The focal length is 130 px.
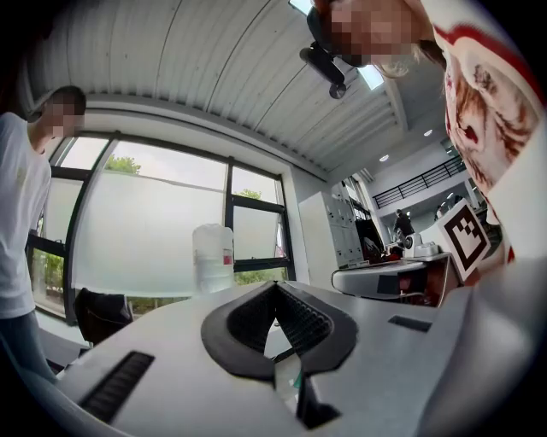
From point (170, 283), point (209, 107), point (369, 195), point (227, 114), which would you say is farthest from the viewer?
point (369, 195)

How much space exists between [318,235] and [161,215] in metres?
1.83

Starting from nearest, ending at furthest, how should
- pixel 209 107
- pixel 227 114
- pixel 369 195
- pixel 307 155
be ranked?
pixel 209 107
pixel 227 114
pixel 307 155
pixel 369 195

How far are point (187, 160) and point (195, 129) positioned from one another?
43.4 cm

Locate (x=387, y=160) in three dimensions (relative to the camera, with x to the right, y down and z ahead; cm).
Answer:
(673.1, -332.8, 578.4)

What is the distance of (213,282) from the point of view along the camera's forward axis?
0.67 m

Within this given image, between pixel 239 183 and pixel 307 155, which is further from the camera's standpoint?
pixel 307 155

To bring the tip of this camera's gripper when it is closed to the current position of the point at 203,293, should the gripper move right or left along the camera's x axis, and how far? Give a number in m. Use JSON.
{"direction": "left", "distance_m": 0.417}

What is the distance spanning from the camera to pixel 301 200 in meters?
2.04

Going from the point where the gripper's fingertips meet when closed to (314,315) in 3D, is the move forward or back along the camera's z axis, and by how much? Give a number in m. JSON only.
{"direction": "back", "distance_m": 0.051}

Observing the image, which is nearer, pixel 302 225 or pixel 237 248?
pixel 237 248

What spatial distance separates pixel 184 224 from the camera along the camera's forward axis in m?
1.26

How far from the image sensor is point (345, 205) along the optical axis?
1.95 m

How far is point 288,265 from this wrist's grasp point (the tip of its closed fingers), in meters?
1.82

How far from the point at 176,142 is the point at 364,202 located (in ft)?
26.62

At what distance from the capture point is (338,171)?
2.73 meters

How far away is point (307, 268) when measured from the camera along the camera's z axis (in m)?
1.60

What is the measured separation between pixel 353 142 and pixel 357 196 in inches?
178.31

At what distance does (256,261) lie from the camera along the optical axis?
1542mm

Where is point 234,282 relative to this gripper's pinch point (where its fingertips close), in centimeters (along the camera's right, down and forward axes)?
(-27.5, 39.3, 69.3)

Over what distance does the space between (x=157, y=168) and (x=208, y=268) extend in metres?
1.50

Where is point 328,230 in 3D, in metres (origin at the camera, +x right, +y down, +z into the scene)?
(0.644, 0.165, 1.439)

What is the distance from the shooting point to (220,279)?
27.40 inches

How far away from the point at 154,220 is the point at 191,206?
44.3 centimetres

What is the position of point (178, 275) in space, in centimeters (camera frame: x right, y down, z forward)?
(-96.8, 59.4, 106.3)

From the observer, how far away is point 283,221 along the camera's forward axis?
6.734 ft

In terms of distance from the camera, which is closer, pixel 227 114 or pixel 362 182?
pixel 227 114
